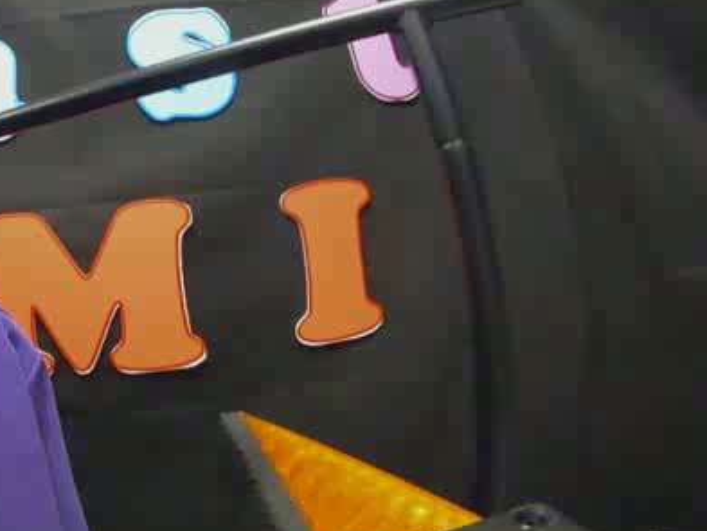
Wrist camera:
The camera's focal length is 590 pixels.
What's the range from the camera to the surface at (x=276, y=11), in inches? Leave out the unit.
41.6
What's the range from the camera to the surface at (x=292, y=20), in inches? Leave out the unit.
42.0
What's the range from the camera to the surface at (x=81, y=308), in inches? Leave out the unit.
33.3
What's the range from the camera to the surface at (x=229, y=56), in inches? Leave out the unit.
12.7
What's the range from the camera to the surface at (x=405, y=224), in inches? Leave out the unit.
43.4
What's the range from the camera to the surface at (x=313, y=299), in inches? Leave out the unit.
39.8
